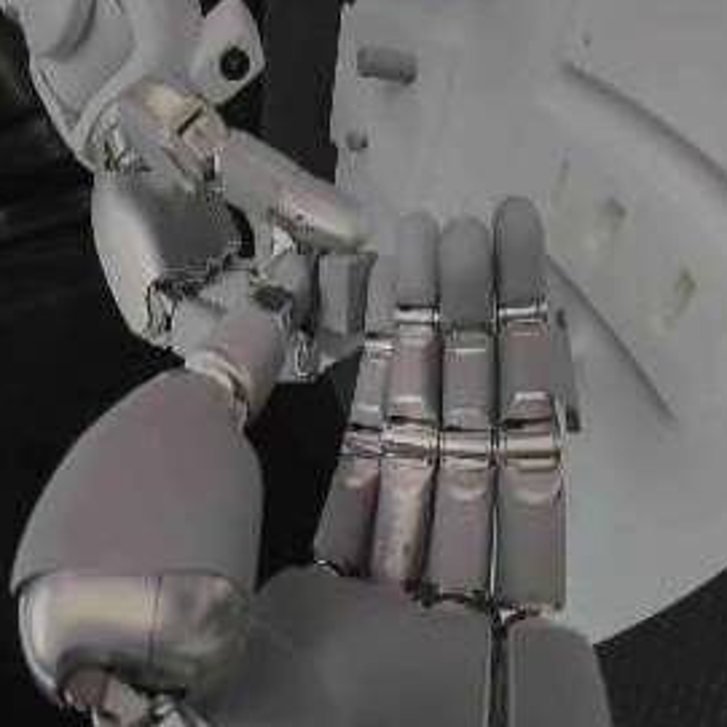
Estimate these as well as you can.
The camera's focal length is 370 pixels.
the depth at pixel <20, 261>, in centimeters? 94.5 cm.
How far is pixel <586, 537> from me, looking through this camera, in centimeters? 15.6 cm.
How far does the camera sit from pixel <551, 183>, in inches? 5.6 in.
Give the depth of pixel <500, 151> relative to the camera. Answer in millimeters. 168 mm.
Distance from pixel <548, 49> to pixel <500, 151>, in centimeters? 4.8 cm.
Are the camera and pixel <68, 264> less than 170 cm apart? Yep.
